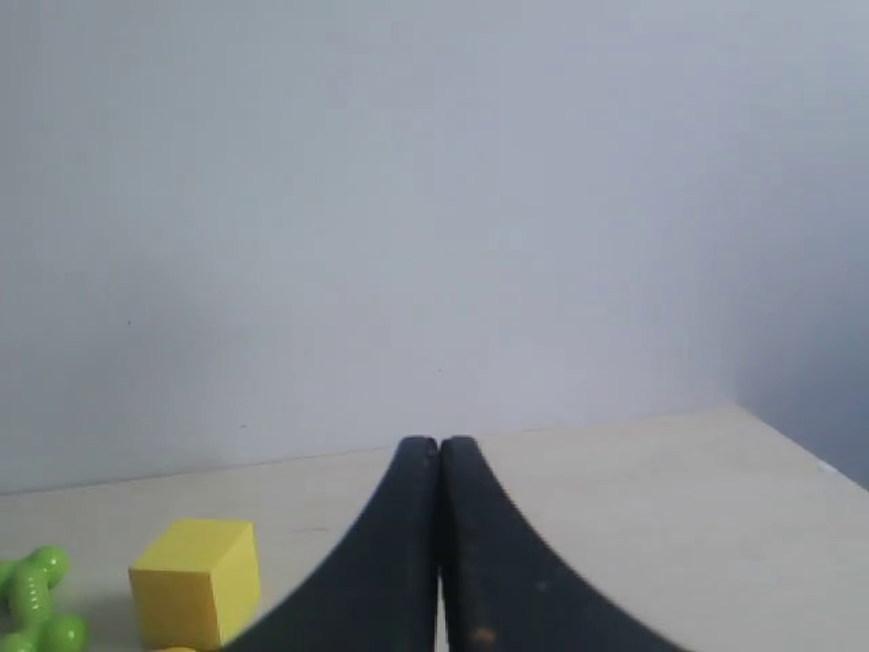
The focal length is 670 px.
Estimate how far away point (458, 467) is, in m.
0.102
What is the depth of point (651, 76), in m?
0.628
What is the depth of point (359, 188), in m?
0.628
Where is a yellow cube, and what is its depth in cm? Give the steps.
Pixel: (194, 583)
Opposite edges: (131, 584), (260, 584)
Apparent span = 260 − 131 = 129 px
Actual span ≈ 8.6 cm
Depth = focal length × actual span ÷ apparent span = 670 × 8.6 ÷ 129 = 44.7 cm
